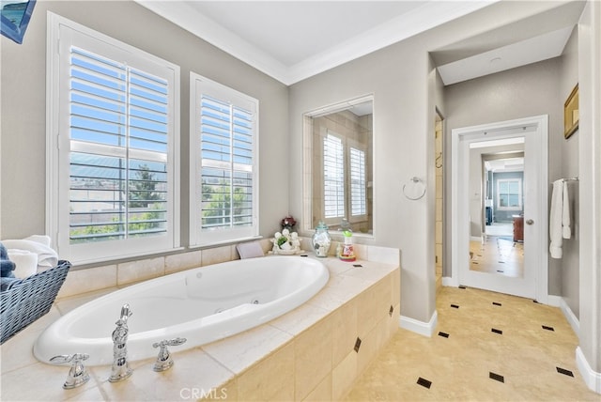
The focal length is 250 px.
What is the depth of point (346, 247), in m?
2.426
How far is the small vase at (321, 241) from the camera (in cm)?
257.2
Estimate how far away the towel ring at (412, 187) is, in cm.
212.1
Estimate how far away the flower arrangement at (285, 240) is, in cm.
272.1
